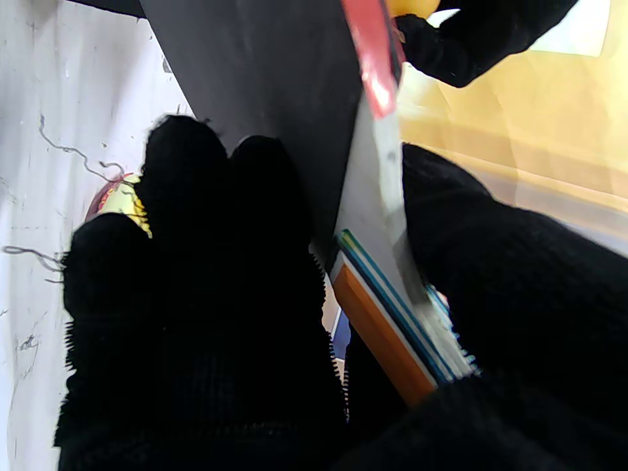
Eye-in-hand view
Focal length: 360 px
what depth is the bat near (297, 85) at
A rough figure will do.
8 centimeters
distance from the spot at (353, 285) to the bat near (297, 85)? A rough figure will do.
5 centimeters
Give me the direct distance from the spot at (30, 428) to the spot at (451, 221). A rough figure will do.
39 centimeters
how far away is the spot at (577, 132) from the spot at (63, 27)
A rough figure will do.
66 centimeters
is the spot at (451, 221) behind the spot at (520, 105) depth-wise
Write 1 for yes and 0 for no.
0
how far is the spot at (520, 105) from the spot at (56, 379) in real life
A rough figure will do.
70 centimeters
